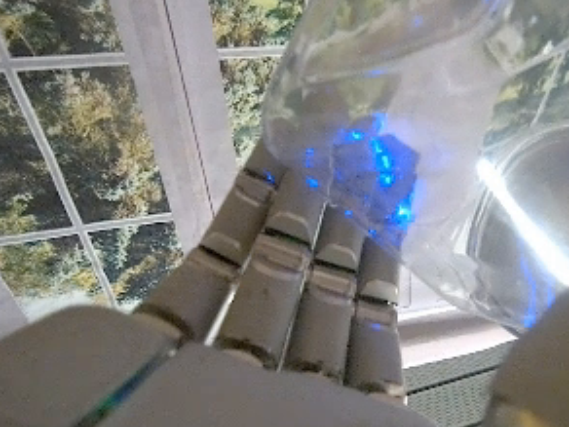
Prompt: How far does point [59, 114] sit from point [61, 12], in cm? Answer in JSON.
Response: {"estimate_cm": 10.3}

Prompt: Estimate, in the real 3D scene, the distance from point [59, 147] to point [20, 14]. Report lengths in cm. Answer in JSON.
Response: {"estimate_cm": 13.2}

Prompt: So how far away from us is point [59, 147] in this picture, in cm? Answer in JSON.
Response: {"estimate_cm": 60.6}

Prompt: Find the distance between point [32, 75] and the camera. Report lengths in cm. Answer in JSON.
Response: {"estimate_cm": 56.4}

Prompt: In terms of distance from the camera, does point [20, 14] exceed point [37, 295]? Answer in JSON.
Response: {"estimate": false}

